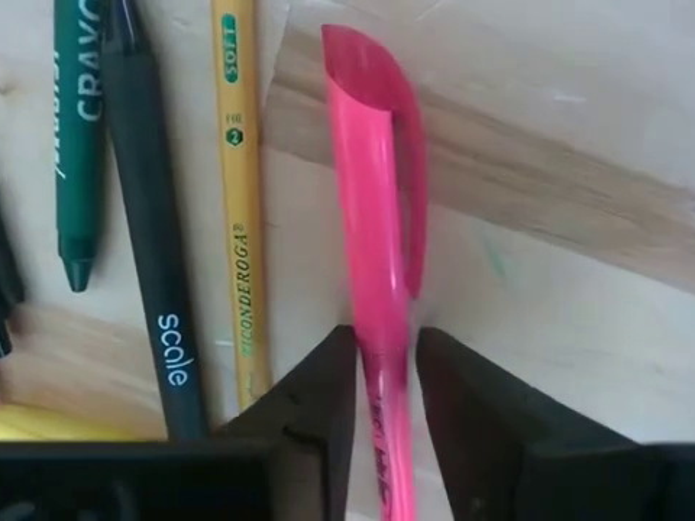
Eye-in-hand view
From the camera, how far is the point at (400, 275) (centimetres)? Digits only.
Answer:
9.3
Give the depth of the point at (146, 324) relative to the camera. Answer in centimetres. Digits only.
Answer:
10.0
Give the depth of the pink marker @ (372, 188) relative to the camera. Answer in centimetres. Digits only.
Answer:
8.5
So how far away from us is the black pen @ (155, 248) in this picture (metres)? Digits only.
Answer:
0.093
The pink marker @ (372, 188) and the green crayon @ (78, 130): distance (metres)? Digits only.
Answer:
0.055
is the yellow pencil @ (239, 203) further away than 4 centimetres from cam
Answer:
Yes
